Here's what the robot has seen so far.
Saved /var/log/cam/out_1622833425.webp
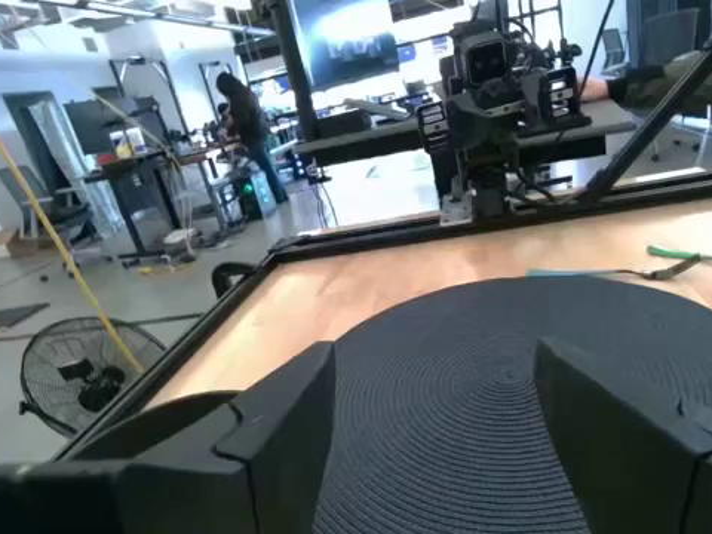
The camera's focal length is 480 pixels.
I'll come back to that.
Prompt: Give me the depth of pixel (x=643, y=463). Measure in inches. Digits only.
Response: 2.5

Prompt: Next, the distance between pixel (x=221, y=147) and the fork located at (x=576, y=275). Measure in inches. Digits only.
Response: 182.8

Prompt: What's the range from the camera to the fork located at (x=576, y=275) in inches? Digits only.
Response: 20.2

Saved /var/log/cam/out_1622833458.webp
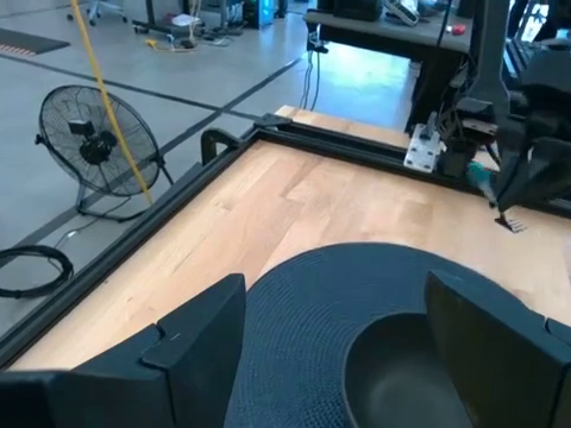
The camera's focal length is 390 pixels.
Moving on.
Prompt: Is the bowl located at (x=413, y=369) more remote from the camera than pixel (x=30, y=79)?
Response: No.

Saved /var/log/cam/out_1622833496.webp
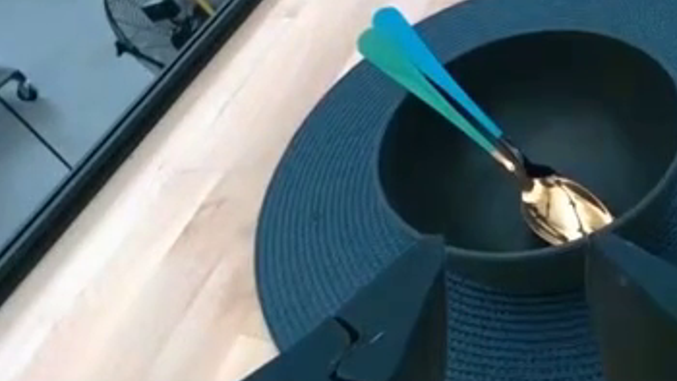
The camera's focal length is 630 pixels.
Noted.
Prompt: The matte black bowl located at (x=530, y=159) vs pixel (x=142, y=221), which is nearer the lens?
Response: matte black bowl located at (x=530, y=159)

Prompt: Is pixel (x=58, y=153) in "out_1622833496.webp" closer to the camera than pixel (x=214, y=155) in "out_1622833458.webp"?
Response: No.

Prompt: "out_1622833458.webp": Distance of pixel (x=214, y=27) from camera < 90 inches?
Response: No.

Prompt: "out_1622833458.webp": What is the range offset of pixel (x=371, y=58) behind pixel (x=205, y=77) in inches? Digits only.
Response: 26.4

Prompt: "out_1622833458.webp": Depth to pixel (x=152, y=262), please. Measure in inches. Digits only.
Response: 19.0

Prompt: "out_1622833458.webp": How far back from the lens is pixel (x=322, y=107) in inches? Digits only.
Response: 119.2

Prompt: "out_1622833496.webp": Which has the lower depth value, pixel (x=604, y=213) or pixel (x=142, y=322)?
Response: pixel (x=604, y=213)

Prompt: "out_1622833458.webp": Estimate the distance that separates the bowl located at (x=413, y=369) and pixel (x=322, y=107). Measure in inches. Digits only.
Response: 112.5

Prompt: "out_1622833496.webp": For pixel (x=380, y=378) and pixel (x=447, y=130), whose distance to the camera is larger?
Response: pixel (x=447, y=130)

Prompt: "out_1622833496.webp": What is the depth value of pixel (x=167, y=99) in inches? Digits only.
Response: 23.0

